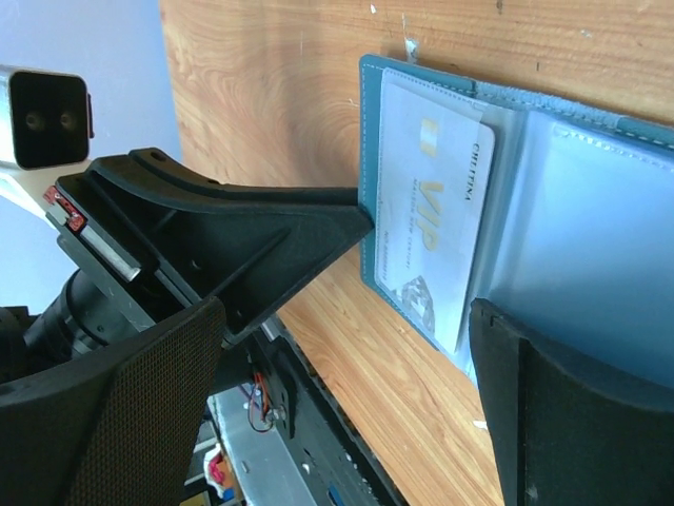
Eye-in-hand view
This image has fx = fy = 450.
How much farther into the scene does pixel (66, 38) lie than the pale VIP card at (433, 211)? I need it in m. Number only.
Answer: 0.37
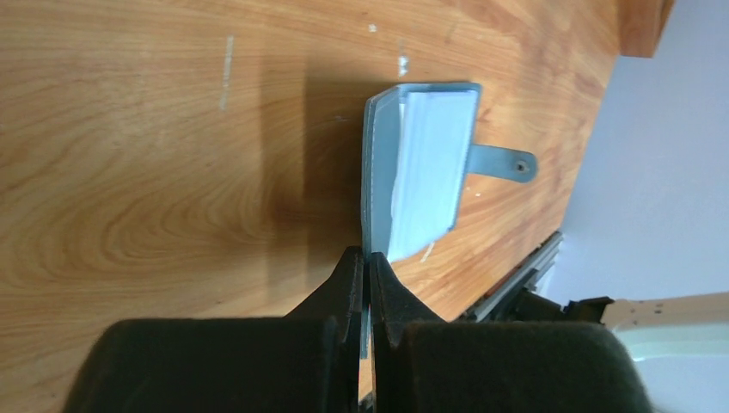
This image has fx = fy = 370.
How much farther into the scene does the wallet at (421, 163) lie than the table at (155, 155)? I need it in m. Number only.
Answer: 0.09
